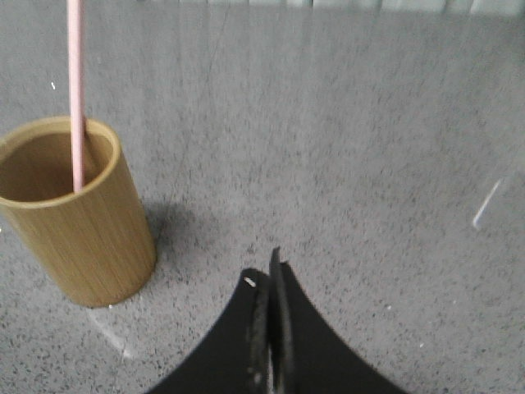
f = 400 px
Rotate the picture 90 degrees clockwise: which edge, bottom or top, is the cup now closer to? Answer in JSON. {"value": "top"}
After spinning the image half a turn, is the cup on the right-hand side? Answer in JSON. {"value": "yes"}
